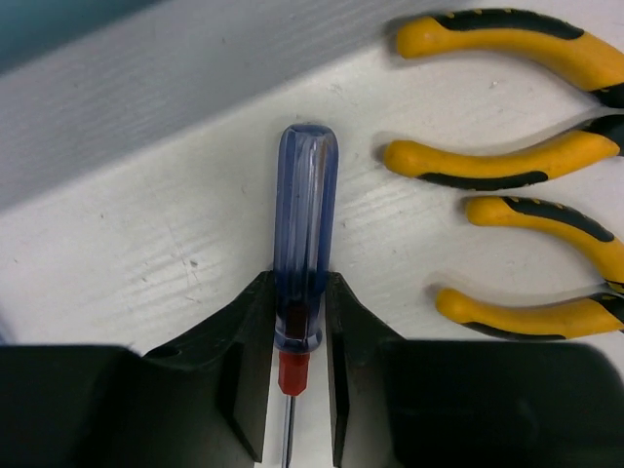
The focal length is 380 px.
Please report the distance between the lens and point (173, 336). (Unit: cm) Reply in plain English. Point (173, 336) appears at a camera distance of 15.4 cm.
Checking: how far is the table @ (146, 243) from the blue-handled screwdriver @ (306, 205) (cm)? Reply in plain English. The real-world distance between the table @ (146, 243) and the blue-handled screwdriver @ (306, 205) is approximately 6.2 cm.
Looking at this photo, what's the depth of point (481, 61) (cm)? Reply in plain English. Point (481, 61) has a depth from the camera of 12.9 cm.
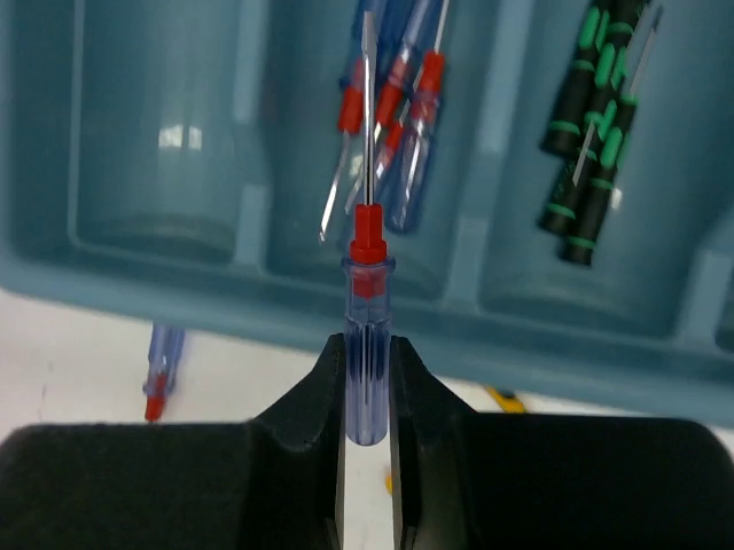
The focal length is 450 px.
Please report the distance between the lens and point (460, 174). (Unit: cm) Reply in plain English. Point (460, 174) appears at a camera distance of 25.2 cm.
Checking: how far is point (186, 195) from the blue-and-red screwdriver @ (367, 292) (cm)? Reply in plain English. The real-world distance between point (186, 195) and the blue-and-red screwdriver @ (367, 292) is approximately 21.0 cm.
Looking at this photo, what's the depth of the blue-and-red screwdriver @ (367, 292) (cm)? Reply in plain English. The blue-and-red screwdriver @ (367, 292) has a depth from the camera of 13.4 cm.
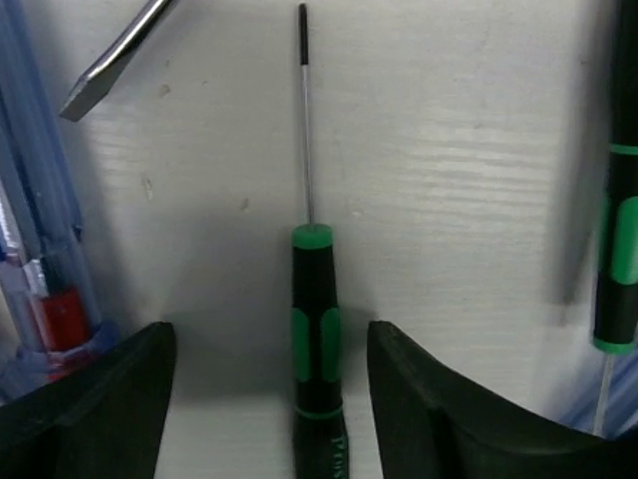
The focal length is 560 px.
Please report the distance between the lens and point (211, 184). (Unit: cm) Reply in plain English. Point (211, 184) appears at a camera distance of 13.3 cm.
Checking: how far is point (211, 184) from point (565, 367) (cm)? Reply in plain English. The real-world distance between point (211, 184) and point (565, 367) is approximately 11.3 cm.
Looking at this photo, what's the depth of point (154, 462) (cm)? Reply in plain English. Point (154, 462) has a depth from the camera of 12.5 cm.
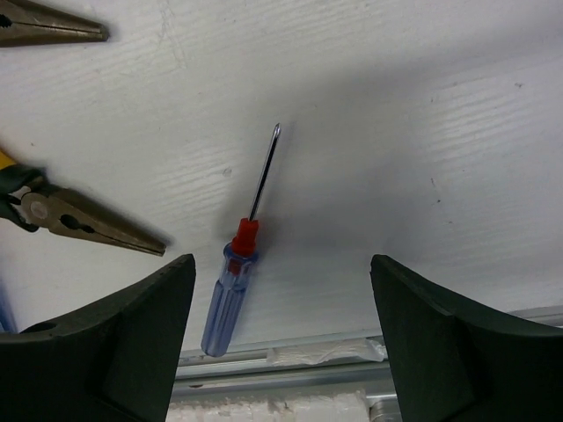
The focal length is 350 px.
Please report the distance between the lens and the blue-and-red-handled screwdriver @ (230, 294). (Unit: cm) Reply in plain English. The blue-and-red-handled screwdriver @ (230, 294) appears at a camera distance of 16.3 cm.
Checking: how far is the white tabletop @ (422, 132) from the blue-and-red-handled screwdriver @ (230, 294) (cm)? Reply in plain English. The real-world distance between the white tabletop @ (422, 132) and the blue-and-red-handled screwdriver @ (230, 294) is approximately 10.9 cm.
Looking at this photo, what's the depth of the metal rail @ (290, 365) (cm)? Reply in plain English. The metal rail @ (290, 365) has a depth from the camera of 19.4 cm.
